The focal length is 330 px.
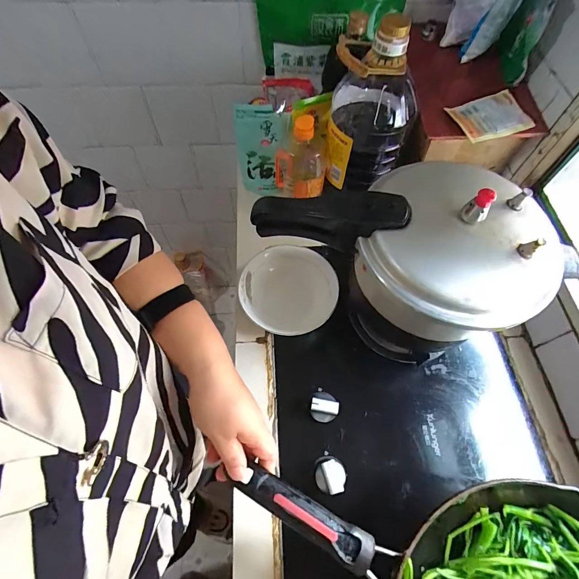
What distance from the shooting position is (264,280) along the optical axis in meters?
0.601

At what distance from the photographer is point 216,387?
1.043 feet

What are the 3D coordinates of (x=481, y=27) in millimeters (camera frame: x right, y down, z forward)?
(321, -437, 559)

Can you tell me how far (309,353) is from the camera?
58.7cm

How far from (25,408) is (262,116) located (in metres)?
0.568

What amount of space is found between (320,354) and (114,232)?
38.2 cm

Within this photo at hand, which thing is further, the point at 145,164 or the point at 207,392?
the point at 145,164

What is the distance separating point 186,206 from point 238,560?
2.993ft

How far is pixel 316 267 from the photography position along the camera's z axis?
0.599 metres

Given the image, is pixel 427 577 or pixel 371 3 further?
pixel 371 3

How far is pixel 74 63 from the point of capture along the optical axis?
2.276ft

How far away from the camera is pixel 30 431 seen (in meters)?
0.172

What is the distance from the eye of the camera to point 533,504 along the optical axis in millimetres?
389

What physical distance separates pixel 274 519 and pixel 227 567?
0.767 metres

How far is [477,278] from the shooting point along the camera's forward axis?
0.370 metres

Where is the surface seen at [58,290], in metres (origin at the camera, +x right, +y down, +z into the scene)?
(-0.129, 0.001, 0.188)

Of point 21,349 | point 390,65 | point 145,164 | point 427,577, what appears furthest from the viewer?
point 145,164

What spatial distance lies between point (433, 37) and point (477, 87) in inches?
6.16

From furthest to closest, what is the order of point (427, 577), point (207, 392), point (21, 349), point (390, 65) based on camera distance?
point (390, 65)
point (427, 577)
point (207, 392)
point (21, 349)

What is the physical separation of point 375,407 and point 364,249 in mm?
275

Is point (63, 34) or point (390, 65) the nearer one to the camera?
point (390, 65)

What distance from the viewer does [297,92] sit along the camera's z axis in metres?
0.750

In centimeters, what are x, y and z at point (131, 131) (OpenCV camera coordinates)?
(-38.8, -38.7, 82.0)
